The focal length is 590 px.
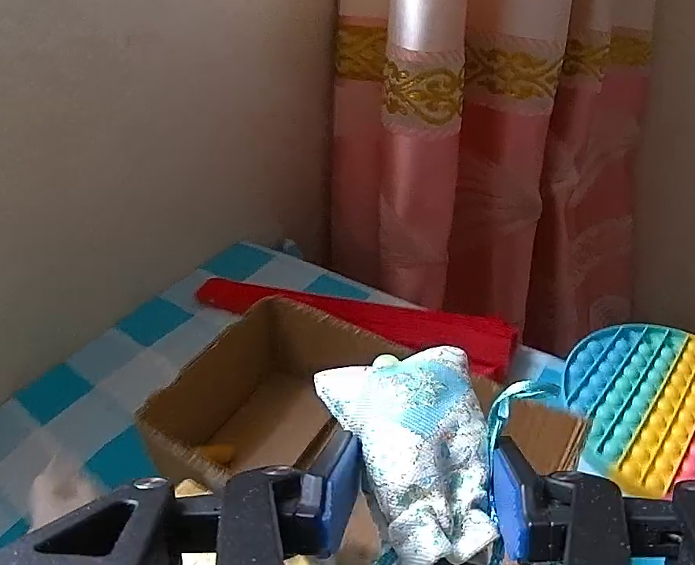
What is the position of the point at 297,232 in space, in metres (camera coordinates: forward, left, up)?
(0.692, 0.059, 0.060)

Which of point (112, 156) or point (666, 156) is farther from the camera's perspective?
point (666, 156)

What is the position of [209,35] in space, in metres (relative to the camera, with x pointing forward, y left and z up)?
(0.474, 0.126, 0.216)

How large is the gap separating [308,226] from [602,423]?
1.415 feet

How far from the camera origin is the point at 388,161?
543mm

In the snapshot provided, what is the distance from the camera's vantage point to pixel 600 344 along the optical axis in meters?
0.45

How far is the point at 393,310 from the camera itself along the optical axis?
481mm

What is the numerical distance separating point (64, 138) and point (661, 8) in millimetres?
912

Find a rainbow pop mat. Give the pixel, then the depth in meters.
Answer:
[674, 410], 0.385 meters

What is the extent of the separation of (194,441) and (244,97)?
332 millimetres

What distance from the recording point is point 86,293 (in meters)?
0.46

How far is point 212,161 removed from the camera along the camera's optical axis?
0.54 metres

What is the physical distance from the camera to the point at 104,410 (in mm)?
406

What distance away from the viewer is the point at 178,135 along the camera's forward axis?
48.9cm

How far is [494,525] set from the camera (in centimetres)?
11.8

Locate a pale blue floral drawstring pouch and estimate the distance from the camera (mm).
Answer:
(427,441), 128 mm

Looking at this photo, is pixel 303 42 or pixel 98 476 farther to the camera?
pixel 303 42

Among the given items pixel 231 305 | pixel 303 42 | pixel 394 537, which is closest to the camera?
pixel 394 537

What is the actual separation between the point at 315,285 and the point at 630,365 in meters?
0.28
